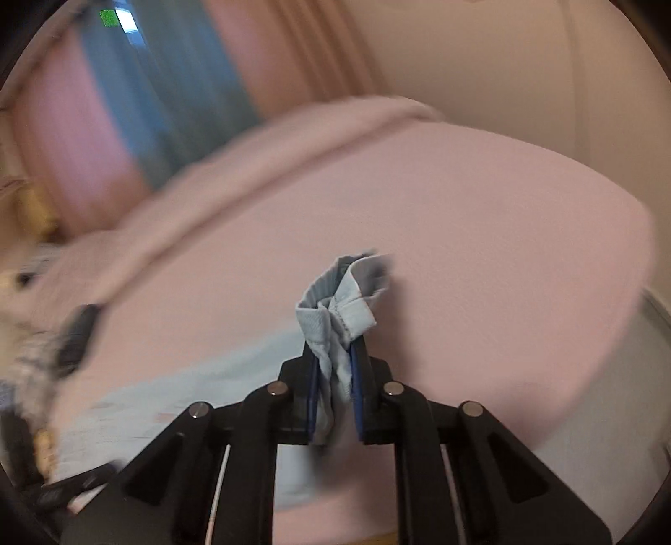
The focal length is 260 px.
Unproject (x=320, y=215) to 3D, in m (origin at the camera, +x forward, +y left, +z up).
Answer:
(0.389, 0.027, 0.092)

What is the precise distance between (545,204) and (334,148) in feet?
1.681

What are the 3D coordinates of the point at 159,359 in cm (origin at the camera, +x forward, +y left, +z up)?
(28.7, 25.3, -12.1)

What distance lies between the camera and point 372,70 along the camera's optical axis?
1.031m

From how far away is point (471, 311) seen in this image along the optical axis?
0.187m

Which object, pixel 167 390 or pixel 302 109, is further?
pixel 302 109

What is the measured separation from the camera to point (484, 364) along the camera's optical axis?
0.506ft

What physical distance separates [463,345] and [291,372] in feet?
0.444

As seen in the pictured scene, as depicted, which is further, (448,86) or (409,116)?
(448,86)

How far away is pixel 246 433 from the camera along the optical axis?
0.060 meters

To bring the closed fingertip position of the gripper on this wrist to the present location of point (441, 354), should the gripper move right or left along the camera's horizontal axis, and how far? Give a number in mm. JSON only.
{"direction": "right", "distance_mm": 75}

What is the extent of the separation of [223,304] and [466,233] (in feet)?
1.023

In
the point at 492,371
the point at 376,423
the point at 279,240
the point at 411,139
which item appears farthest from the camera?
the point at 411,139

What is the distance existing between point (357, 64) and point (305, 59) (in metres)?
0.277

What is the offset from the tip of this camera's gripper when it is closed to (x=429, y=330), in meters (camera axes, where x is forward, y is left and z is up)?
(0.062, -0.071, -0.007)

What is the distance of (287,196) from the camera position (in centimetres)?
50.2

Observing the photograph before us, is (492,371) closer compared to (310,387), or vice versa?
(310,387)

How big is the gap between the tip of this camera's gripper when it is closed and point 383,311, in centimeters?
9.9

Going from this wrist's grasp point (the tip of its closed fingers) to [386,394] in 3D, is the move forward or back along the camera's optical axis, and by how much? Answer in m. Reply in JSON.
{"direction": "back", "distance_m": 0.049}

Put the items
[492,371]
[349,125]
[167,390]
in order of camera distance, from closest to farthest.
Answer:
1. [492,371]
2. [167,390]
3. [349,125]

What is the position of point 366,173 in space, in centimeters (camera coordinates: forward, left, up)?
(43.7, -5.1, 18.2)

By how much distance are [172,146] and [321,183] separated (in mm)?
1149

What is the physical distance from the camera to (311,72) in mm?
1041

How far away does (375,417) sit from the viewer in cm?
7.3

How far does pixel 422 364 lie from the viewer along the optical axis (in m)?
0.174

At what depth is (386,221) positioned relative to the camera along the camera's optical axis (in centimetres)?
31.1

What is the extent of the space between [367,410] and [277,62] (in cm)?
147.7
